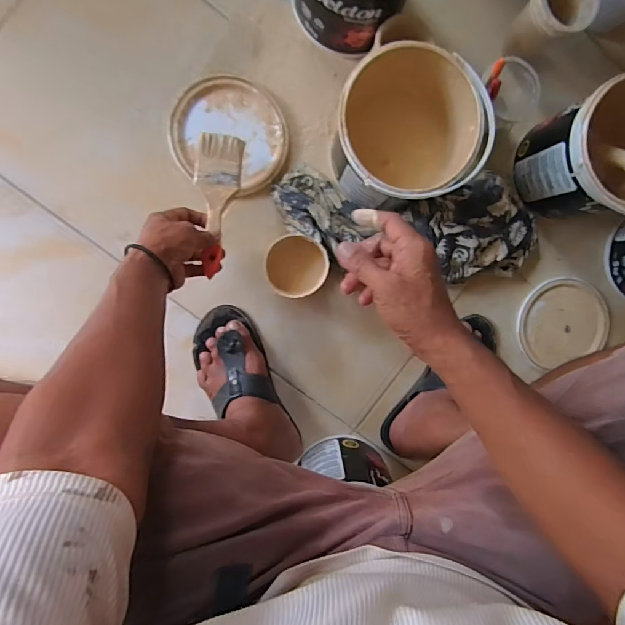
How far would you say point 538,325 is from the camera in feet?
2.320

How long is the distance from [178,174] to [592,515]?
667 mm

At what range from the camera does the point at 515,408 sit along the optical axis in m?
0.318

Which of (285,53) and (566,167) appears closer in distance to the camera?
(566,167)

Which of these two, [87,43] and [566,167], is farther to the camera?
[87,43]

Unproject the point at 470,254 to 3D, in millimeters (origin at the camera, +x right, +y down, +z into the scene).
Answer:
(250, -92, 617)

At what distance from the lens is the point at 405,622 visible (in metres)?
0.247

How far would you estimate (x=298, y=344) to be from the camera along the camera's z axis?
2.276 ft

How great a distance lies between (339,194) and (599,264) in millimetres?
499

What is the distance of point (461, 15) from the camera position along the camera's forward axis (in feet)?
2.164

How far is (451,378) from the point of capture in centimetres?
34.9

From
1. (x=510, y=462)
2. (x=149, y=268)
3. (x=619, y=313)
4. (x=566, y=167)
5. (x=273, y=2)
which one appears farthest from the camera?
(x=619, y=313)

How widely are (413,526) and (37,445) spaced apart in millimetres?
316

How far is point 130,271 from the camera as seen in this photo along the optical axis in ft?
1.432

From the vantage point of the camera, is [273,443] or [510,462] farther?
[273,443]

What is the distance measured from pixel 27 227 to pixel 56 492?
541 mm

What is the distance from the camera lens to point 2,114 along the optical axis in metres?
0.652

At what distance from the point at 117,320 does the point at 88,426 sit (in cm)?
10.7

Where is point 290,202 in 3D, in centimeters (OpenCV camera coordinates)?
(-3.2, -17.0, 62.7)

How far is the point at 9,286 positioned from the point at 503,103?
809 mm

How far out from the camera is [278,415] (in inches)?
25.24

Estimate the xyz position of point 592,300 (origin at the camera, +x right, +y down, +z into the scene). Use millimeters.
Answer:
(516, -22, 700)

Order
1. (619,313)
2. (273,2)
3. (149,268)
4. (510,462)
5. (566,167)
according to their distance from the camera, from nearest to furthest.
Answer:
(510,462) < (149,268) < (566,167) < (273,2) < (619,313)
